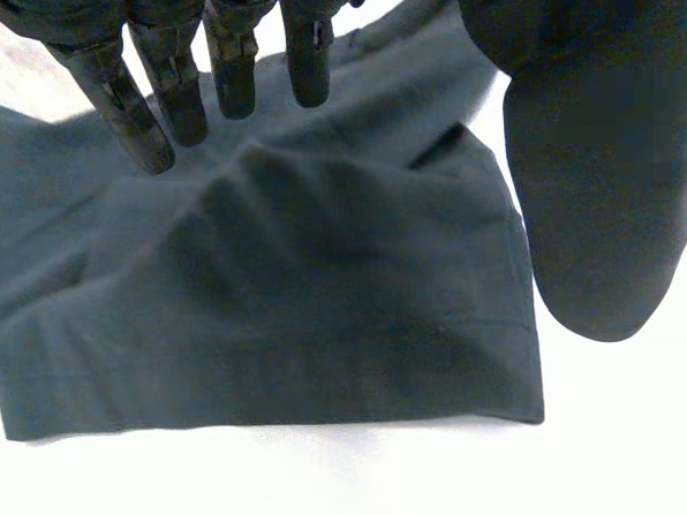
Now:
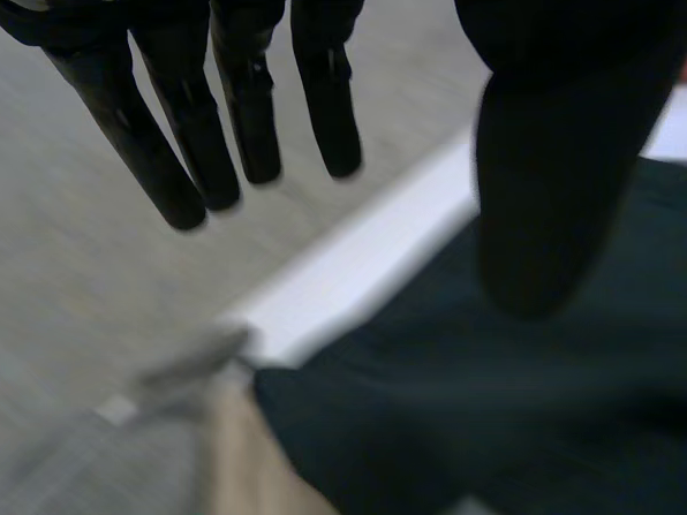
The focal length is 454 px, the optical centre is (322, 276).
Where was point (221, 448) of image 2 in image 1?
out of view
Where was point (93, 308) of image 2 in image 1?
out of view
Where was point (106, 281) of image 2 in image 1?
out of view
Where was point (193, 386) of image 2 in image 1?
out of view
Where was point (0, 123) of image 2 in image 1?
out of view
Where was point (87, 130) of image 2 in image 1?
out of view
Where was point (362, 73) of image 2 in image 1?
out of view
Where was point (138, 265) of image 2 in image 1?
out of view
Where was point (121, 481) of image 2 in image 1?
out of view
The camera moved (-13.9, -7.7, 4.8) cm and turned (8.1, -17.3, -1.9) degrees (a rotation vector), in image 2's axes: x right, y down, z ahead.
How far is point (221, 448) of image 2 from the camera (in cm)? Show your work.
Same point in image 1: out of view, so can't triangulate
Depth by eye ≈ 37.9 cm
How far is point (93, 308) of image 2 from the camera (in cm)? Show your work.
Same point in image 1: out of view, so can't triangulate
Depth by eye ≈ 62.4 cm
